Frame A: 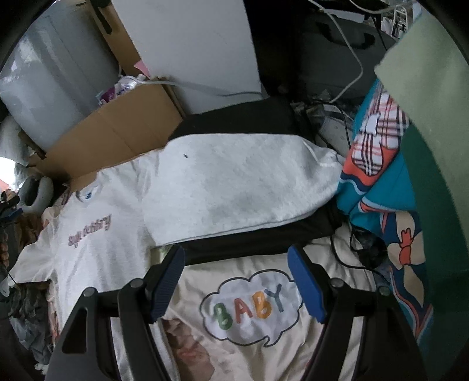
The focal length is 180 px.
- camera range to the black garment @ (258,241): 10.5 inches
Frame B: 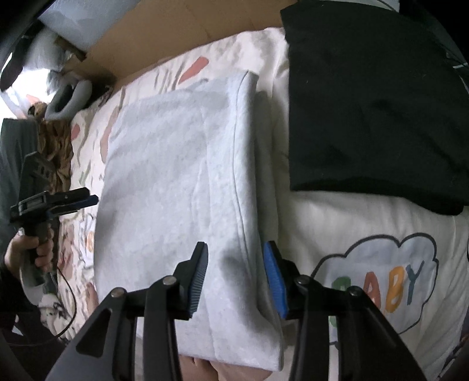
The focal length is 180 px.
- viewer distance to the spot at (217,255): 6.2 inches
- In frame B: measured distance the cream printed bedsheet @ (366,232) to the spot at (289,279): 4.3 inches
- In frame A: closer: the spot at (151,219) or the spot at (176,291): the spot at (176,291)
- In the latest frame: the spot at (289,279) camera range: 3.2 inches
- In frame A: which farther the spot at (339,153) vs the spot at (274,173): the spot at (339,153)
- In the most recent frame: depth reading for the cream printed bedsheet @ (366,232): 5.3 inches
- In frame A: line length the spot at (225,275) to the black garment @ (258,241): 3.6 inches
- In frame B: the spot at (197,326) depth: 5.8 inches
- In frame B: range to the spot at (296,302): 2.7 inches
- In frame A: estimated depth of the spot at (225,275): 11.6 inches
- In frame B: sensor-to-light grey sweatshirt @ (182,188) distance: 7.7 inches
